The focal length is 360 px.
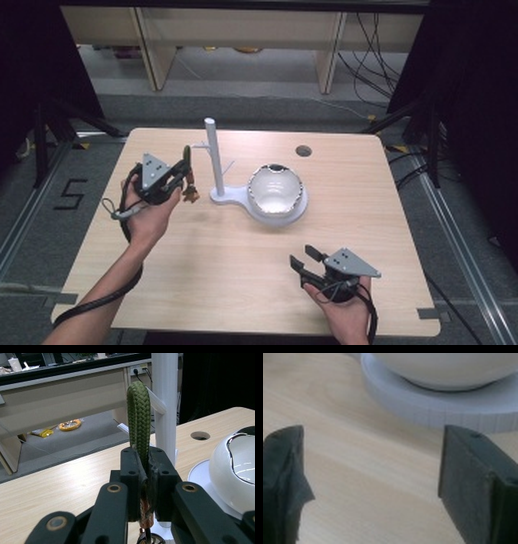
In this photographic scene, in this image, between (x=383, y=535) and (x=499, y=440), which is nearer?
(x=383, y=535)

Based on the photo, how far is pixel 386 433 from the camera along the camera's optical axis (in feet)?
0.77

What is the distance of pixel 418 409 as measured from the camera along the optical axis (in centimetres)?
23.6

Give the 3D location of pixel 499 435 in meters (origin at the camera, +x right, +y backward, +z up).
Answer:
(0.066, -0.230, 0.009)

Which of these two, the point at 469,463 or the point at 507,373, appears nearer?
the point at 469,463

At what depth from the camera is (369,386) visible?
0.26m

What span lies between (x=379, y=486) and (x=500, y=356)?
0.10 m

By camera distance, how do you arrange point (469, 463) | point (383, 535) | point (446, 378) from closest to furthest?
1. point (469, 463)
2. point (383, 535)
3. point (446, 378)

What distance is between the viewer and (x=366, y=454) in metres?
0.22

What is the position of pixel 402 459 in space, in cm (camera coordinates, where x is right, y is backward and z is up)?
(0.7, -21.7, -0.7)

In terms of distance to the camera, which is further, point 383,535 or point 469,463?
point 383,535

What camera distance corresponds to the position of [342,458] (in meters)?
0.22

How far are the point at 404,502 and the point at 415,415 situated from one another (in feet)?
0.23

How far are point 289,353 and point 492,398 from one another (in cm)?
19.6

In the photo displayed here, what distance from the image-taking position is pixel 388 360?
22.4 cm

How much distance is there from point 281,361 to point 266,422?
0.309ft

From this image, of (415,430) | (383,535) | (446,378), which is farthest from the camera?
(415,430)

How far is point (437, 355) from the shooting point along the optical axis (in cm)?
19.9

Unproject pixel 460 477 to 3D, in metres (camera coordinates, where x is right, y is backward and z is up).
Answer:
(0.017, -0.094, -0.007)

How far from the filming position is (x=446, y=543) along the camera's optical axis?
0.17m

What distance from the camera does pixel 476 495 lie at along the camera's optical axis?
0.277 ft

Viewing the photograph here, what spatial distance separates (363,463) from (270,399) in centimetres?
11.0

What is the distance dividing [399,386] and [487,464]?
0.18 m
